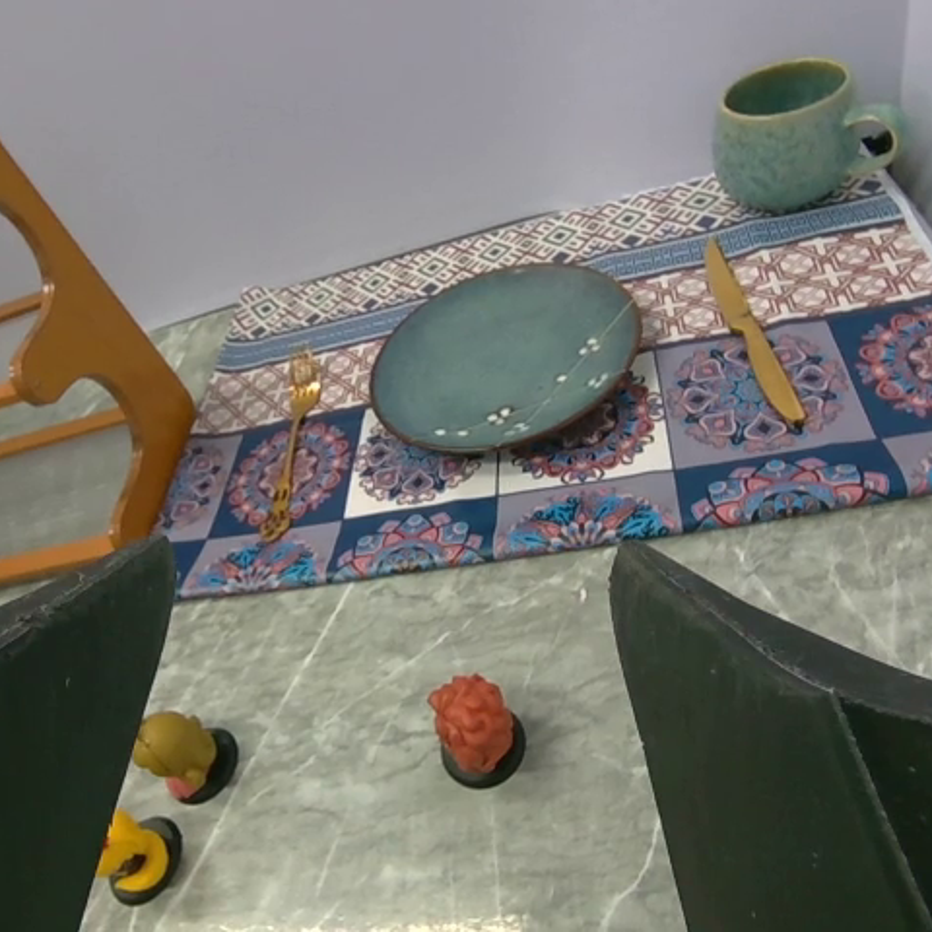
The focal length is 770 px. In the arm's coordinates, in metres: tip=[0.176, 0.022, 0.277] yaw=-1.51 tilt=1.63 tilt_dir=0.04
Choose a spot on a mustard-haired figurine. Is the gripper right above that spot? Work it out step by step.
Mustard-haired figurine: at (185, 752)
Spot straight below the gripper: (630, 904)
Offset right in the image ≈ -0.226 m
Offset up in the image ≈ 0.085 m
Image right, in the arm's axes = (cos(yaw), sin(yaw)) = (cos(-1.51), sin(-1.51)) = (0.061, -0.998)
Image up, in the arm's axes = (-sin(yaw), cos(yaw)) = (0.998, 0.061)
Move = offset right * image right + offset up * image up = -0.226 * (0.061, -0.998) + 0.085 * (0.998, 0.061) = (0.071, 0.231) m
Target = tip + move = (0.176, 0.022) + (0.071, 0.231) = (0.247, 0.253) m
Distance to move = sqrt(0.071^2 + 0.231^2) = 0.242 m
Lined up (within 0.02 m)? 0.242 >= 0.02, so no
